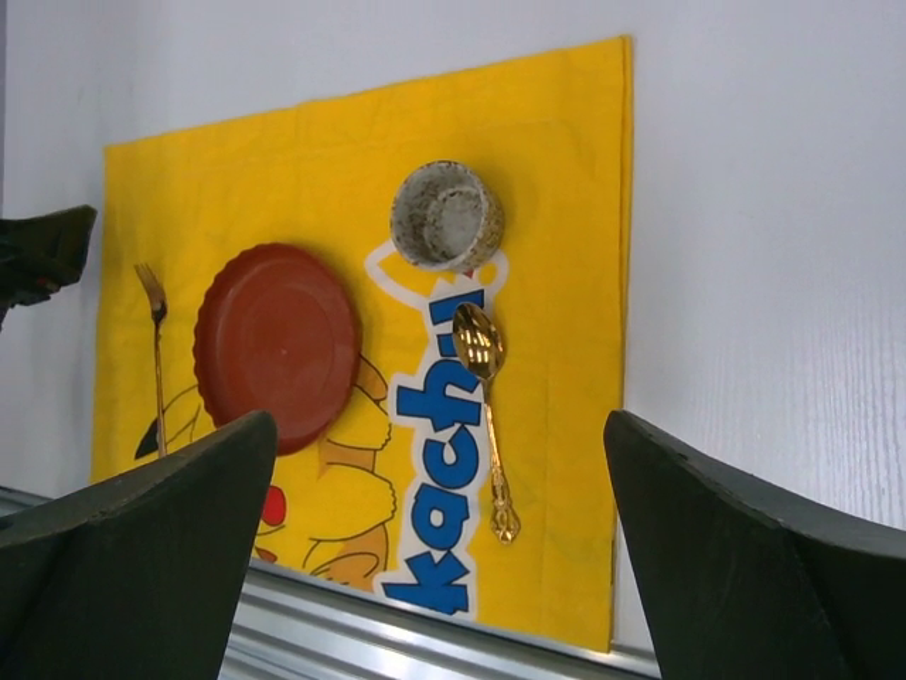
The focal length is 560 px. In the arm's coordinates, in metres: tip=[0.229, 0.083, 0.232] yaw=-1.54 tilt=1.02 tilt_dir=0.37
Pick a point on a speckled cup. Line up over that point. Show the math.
Speckled cup: pixel (445, 213)
Where the gripper would land: (607, 397)
Error right in the picture ≈ -0.112 m
Error up in the picture ≈ 0.129 m
Picture right, in the arm's axes = (cos(yaw), sin(yaw)) = (cos(-1.54), sin(-1.54)) = (0.031, -1.000)
Picture up, in the arm's axes = (-sin(yaw), cos(yaw)) = (1.000, 0.031)
Move = error right × picture right + error up × picture up = -0.112 × (0.031, -1.000) + 0.129 × (1.000, 0.031) = (0.126, 0.116) m
New position = tip + move = (0.229, 0.083) + (0.126, 0.116) = (0.355, 0.199) m
Length of the move = √(0.126² + 0.116²) = 0.171 m
Lined up already (within 0.02 m)? 0.171 ≥ 0.02, so no
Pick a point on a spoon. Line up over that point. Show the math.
Spoon: pixel (476, 336)
Where the gripper would land: (607, 397)
Error right in the picture ≈ -0.082 m
Error up in the picture ≈ 0.040 m
Picture right, in the arm's axes = (cos(yaw), sin(yaw)) = (cos(-1.54), sin(-1.54)) = (0.031, -1.000)
Picture up, in the arm's axes = (-sin(yaw), cos(yaw)) = (1.000, 0.031)
Move = error right × picture right + error up × picture up = -0.082 × (0.031, -1.000) + 0.040 × (1.000, 0.031) = (0.037, 0.083) m
New position = tip + move = (0.229, 0.083) + (0.037, 0.083) = (0.266, 0.166) m
Length of the move = √(0.037² + 0.083²) = 0.091 m
Lined up already (within 0.02 m)? 0.091 ≥ 0.02, so no
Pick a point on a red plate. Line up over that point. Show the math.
Red plate: pixel (278, 343)
Where the gripper would land: (607, 397)
Error right in the picture ≈ -0.273 m
Error up in the picture ≈ 0.039 m
Picture right, in the arm's axes = (cos(yaw), sin(yaw)) = (cos(-1.54), sin(-1.54)) = (0.031, -1.000)
Picture up, in the arm's axes = (-sin(yaw), cos(yaw)) = (1.000, 0.031)
Move = error right × picture right + error up × picture up = -0.273 × (0.031, -1.000) + 0.039 × (1.000, 0.031) = (0.031, 0.274) m
New position = tip + move = (0.229, 0.083) + (0.031, 0.274) = (0.260, 0.357) m
Length of the move = √(0.031² + 0.274²) = 0.276 m
Lined up already (within 0.02 m)? 0.276 ≥ 0.02, so no
